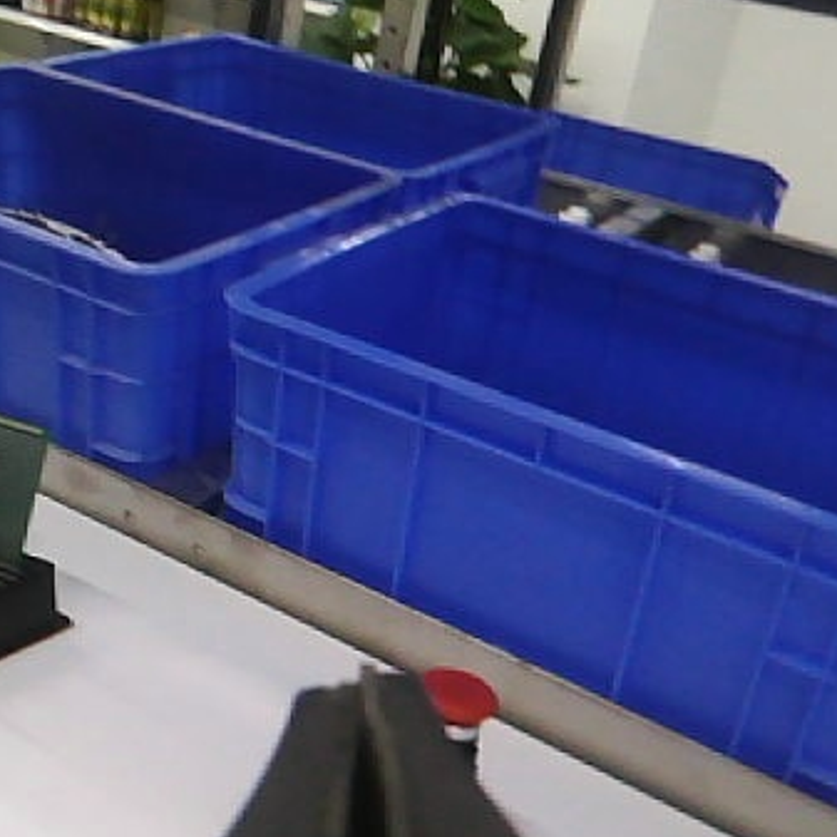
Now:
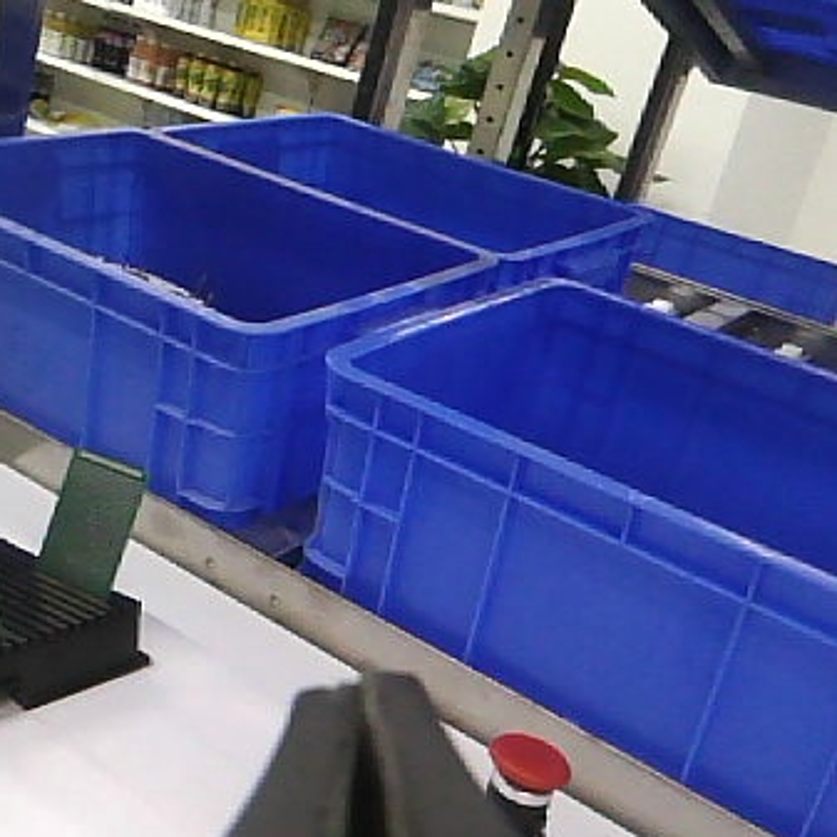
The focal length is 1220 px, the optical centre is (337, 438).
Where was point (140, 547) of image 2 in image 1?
[56, 505]
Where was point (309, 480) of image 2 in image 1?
[223, 423]
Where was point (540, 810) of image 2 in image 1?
[471, 742]
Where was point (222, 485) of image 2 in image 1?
[134, 435]
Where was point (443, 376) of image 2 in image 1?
[350, 305]
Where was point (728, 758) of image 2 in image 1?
[657, 670]
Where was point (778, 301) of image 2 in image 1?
[695, 200]
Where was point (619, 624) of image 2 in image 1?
[541, 546]
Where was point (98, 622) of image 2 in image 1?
[9, 587]
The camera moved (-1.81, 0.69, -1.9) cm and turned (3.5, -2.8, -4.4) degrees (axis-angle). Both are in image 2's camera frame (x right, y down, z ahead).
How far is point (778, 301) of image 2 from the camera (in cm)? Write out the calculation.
In image 1: (695, 200)
Lens distortion: small
With the camera's turn undone = (695, 200) rotated by (-3.5, 2.8, 4.4) degrees = (772, 304)
Disparity in x = 772 - 778 = -6 px, too small to triangulate
Depth by eye ≈ 217.4 cm
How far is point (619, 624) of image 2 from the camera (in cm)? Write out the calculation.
In image 1: (541, 546)
Lens distortion: small
With the camera's turn undone = (541, 546) rotated by (-3.5, 2.8, 4.4) degrees = (593, 641)
Disparity in x = 593 - 619 = -26 px
Pixels from centre = 593 - 337 = 256 px
Depth = (focal length · move right - pixels from centre · move ahead) / disparity = (1220 · (-1.81) - 256 · (-1.9)) / (-26) = (-2208.2 - (-486.4)) / (-26) = -1721.8 / (-26) = 66.2 cm
